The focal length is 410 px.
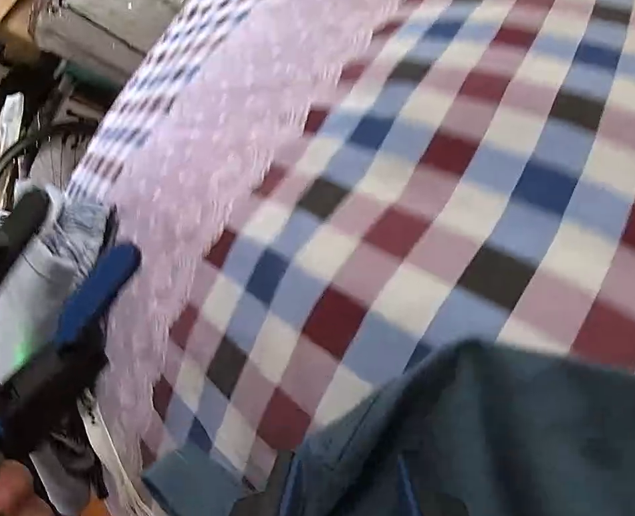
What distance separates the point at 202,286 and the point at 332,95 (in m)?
0.14

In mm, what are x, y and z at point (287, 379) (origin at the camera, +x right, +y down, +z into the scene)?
(-13, 51, 169)

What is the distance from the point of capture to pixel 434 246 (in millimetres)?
165

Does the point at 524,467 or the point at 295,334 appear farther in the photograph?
the point at 295,334

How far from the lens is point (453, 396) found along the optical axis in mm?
129

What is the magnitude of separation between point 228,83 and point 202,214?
172 millimetres

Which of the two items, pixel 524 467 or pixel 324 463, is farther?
pixel 324 463

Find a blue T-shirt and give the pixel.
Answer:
(588, 460)

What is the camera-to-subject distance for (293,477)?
0.09 metres

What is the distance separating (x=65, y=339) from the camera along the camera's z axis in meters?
0.18

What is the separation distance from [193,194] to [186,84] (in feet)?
0.74

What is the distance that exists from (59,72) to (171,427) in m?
1.53

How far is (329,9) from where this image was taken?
0.32 metres

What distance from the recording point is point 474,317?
0.458ft

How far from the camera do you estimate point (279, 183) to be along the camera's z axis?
23.4cm

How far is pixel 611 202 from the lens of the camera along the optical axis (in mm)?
132

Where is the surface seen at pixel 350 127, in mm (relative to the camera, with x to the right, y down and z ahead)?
(17, -75, 228)

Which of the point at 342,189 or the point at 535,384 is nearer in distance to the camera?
the point at 535,384

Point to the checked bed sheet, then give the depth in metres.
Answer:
(555, 126), 0.159 metres
